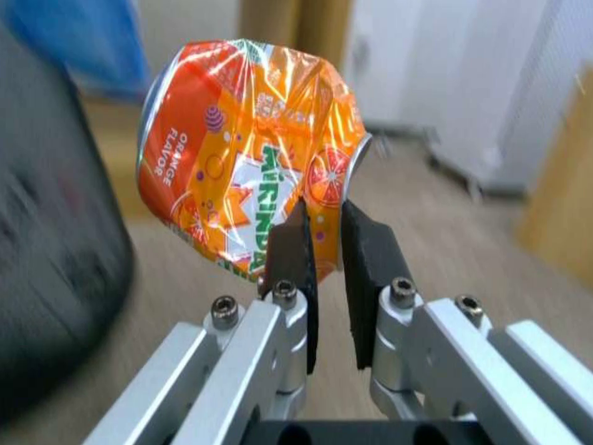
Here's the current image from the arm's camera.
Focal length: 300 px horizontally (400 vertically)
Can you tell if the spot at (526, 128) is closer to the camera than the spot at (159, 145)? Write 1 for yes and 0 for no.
0
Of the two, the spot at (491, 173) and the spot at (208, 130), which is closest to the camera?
the spot at (208, 130)
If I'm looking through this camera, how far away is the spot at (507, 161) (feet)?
Looks like 4.1 ft.
